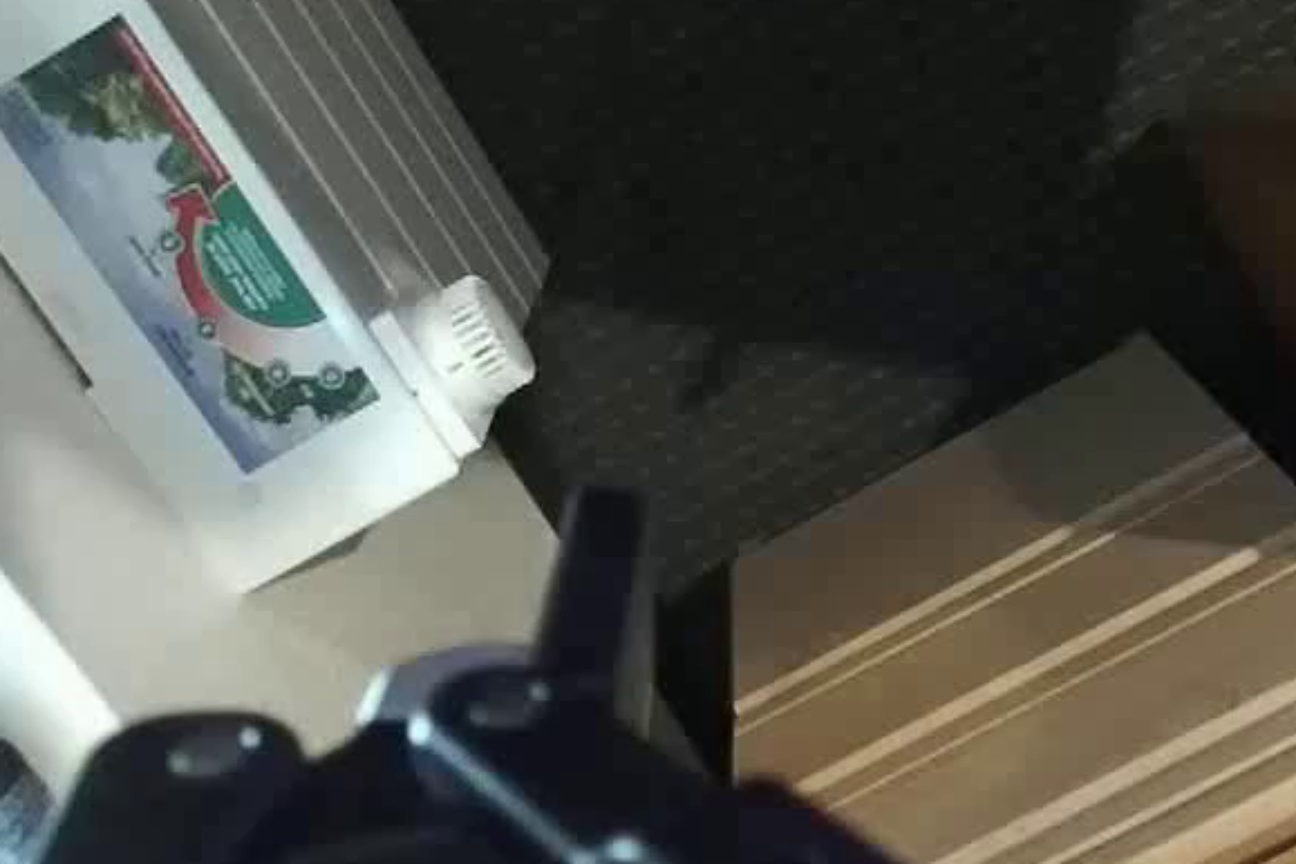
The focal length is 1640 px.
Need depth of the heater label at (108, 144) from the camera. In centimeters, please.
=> Close to 73.9 cm.
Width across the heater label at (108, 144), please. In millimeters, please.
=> 76 mm or so.
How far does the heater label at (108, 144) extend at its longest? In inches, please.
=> Probably 8.0 in.
